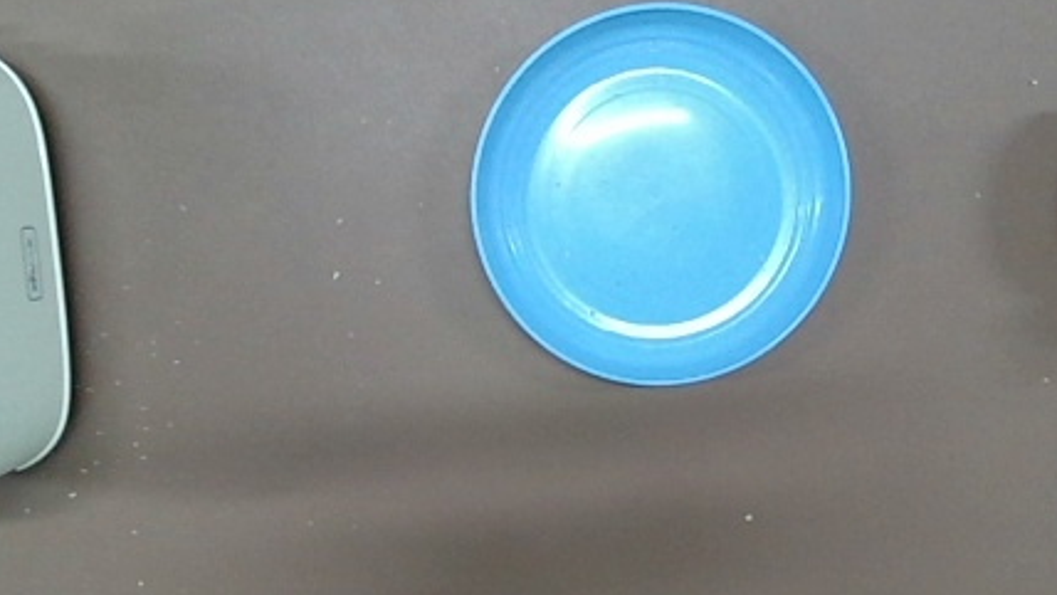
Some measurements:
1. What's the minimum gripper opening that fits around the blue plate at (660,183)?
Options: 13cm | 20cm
20cm
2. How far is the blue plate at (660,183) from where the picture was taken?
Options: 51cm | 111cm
51cm
